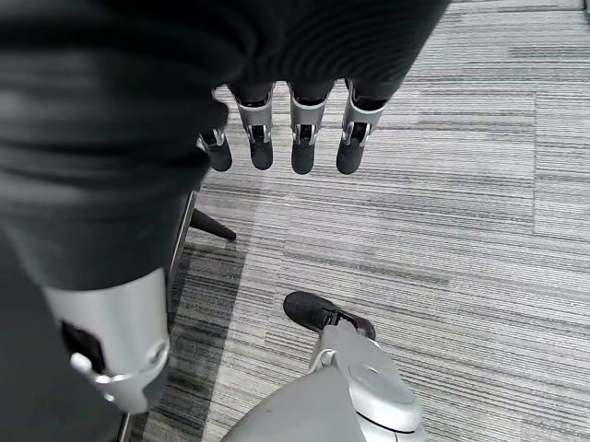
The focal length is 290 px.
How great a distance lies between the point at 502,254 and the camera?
52.4cm

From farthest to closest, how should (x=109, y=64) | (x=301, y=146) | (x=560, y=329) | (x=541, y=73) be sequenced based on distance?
(x=541, y=73) > (x=560, y=329) > (x=301, y=146) > (x=109, y=64)

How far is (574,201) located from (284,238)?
53.3 centimetres

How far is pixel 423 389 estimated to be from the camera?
510 millimetres

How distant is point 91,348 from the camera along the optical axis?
0.236 ft

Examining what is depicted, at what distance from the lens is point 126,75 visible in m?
0.049

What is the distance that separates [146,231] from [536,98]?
2.513 feet

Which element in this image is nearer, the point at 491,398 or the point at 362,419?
the point at 362,419

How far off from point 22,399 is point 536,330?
0.699 meters

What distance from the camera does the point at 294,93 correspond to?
0.464 feet

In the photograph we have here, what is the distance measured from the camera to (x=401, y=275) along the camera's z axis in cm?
55.7

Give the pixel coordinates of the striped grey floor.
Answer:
(442, 212)

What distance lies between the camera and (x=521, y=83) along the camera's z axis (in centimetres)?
57.6

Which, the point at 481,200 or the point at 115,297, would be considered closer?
the point at 115,297

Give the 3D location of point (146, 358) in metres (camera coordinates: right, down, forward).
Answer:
(-0.038, 0.035, 0.082)

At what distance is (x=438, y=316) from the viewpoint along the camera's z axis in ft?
1.731

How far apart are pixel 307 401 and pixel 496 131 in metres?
0.646

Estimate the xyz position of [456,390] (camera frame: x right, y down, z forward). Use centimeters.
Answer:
(29.8, 26.7, 49.7)
